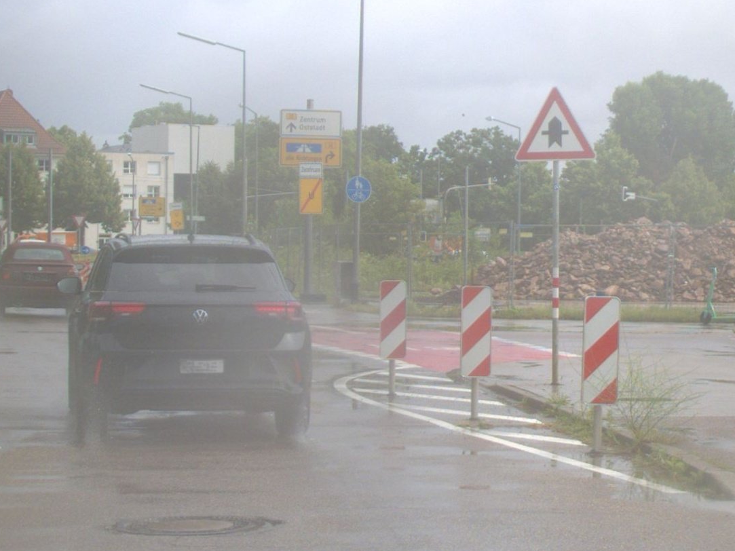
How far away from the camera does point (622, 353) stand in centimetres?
1629

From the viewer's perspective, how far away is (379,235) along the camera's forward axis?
22.6m

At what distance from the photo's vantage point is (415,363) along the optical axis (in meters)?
19.4

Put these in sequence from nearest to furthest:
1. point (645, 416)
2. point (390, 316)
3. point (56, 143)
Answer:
point (56, 143)
point (645, 416)
point (390, 316)

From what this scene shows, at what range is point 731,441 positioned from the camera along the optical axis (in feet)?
53.1

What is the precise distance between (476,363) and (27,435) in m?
4.22

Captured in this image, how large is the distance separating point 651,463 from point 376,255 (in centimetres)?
694

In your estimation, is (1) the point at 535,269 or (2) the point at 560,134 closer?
(1) the point at 535,269

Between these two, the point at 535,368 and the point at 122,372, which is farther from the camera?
the point at 535,368

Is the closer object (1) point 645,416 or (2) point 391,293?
(1) point 645,416

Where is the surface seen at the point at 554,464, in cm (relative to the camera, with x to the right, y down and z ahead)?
(155, 156, 1928)

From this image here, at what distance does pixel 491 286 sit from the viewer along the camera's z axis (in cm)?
1941

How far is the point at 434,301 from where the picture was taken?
74.3ft

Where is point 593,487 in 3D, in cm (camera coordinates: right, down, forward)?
(157, 147, 1620)

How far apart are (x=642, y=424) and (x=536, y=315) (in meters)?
1.26

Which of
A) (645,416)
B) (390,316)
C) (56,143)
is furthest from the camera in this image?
(390,316)

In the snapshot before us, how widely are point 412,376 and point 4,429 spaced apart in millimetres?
3410

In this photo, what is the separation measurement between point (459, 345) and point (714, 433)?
3.72 metres

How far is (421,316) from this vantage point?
22.6m

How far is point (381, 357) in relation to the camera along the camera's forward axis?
2255cm

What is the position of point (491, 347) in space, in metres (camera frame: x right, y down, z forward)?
(1.03, 0.60, 19.40)

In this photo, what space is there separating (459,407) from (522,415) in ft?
1.83

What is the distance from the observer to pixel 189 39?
195ft
